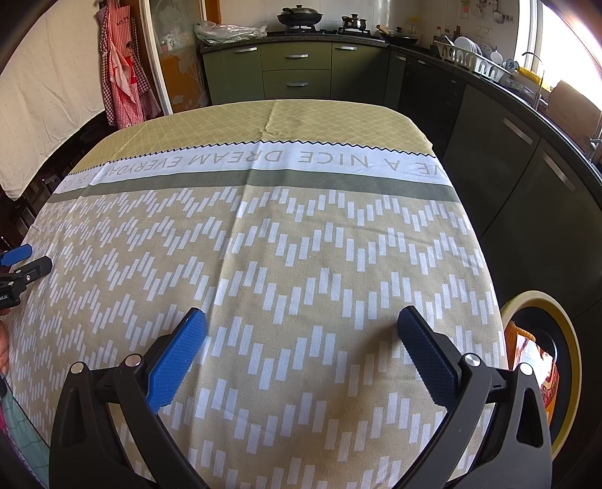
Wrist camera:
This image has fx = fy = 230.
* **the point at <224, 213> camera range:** 15.7 cm
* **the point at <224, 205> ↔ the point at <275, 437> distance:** 15.0 cm
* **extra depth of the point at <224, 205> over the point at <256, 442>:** 8.6 cm
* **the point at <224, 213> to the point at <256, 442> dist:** 14.2 cm
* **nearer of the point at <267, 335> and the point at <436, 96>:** the point at <267, 335>
